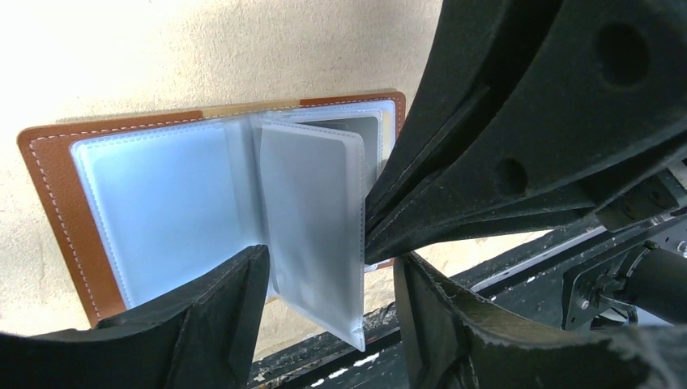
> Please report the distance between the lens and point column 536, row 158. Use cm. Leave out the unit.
6.2
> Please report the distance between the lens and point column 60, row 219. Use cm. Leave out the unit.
12.3
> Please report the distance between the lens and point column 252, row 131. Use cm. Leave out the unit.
15.0
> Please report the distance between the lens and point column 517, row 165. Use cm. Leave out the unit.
7.0
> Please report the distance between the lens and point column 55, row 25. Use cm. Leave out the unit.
11.8
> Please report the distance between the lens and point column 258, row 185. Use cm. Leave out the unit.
16.1
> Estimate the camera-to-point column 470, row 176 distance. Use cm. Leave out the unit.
7.9
